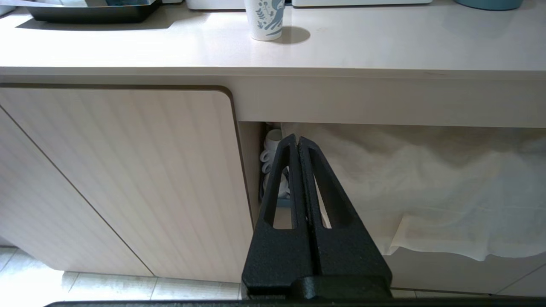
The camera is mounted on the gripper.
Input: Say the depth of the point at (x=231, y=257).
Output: Around 86.2cm.
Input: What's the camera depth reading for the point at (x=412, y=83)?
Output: Around 40.4cm.
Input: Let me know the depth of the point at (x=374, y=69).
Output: Around 39.1cm.
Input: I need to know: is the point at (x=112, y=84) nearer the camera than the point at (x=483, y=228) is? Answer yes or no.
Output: Yes.
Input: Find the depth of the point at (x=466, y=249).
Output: Around 72.3cm.
